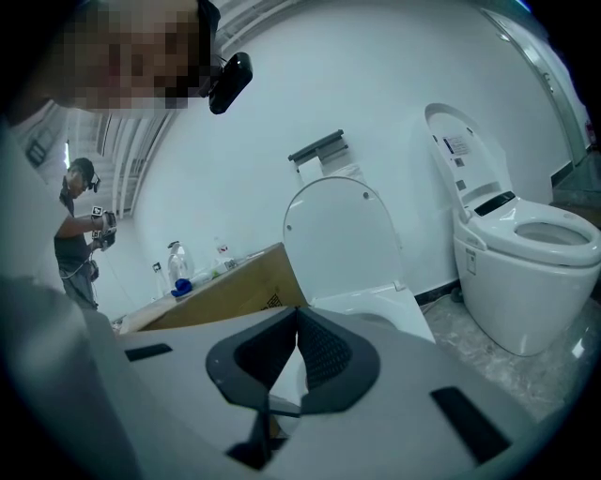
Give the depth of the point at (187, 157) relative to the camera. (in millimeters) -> 1038 millimeters.
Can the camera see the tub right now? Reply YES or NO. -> NO.
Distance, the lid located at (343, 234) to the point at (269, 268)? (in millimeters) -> 404 millimeters.
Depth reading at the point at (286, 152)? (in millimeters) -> 729 millimeters.
